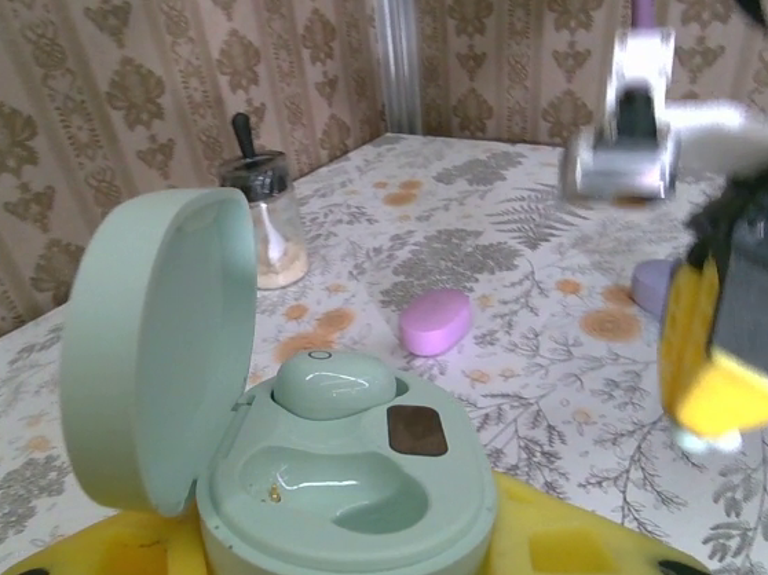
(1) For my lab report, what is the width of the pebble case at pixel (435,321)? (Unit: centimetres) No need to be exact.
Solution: Roughly 5 cm.
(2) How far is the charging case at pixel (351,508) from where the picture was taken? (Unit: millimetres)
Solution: I'd say 68 mm.
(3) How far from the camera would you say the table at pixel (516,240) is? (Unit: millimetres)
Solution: That's 501 mm.
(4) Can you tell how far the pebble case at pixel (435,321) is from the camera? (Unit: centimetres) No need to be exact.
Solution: About 37 cm.
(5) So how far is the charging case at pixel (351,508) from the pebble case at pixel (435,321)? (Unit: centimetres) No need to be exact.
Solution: Somewhere around 31 cm.
